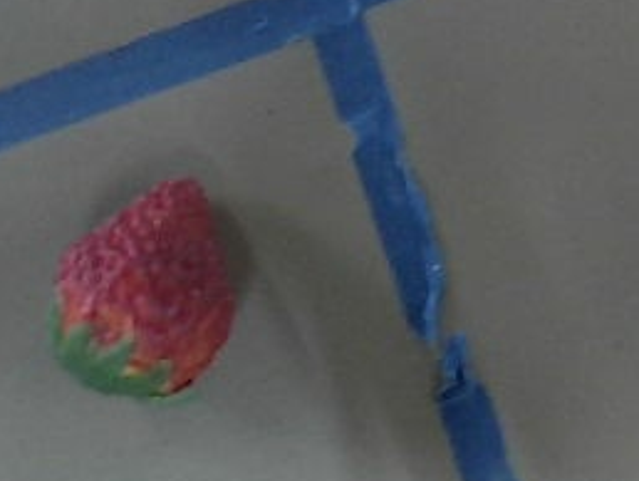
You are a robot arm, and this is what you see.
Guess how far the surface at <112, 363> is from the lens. 7.2 inches
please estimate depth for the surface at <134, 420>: 8.3 inches
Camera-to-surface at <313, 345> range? 8.2 inches
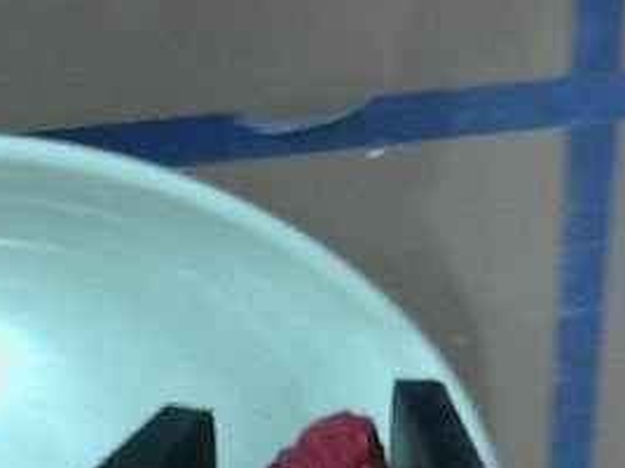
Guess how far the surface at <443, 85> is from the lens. 7.6 inches
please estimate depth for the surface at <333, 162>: 7.7 inches
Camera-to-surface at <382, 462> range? 5.6 inches
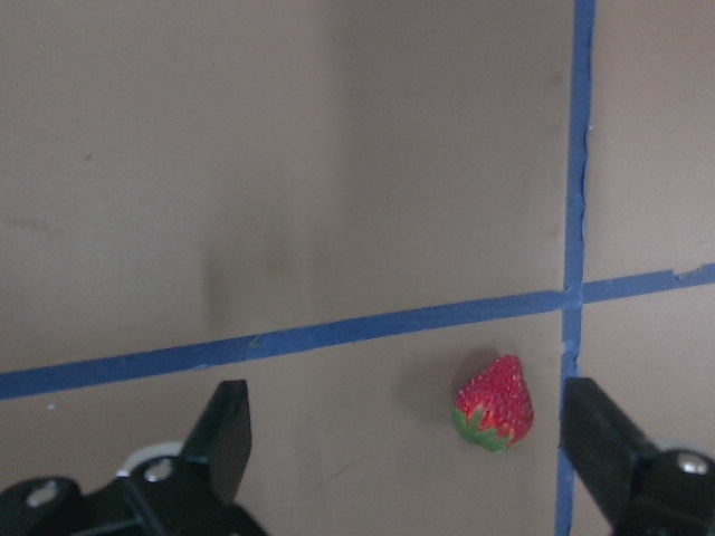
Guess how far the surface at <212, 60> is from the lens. 6.9 inches
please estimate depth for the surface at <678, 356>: 10.0 inches
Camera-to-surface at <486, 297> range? 8.7 inches
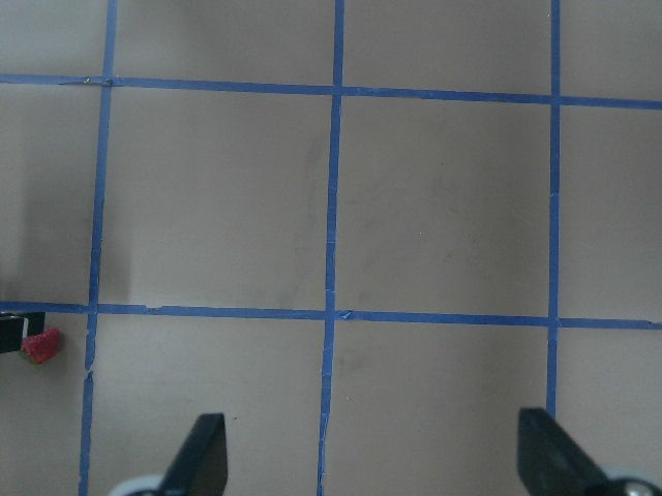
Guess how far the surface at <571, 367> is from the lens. 19.9 inches
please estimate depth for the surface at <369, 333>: 19.7 inches
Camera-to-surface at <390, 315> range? 19.7 inches
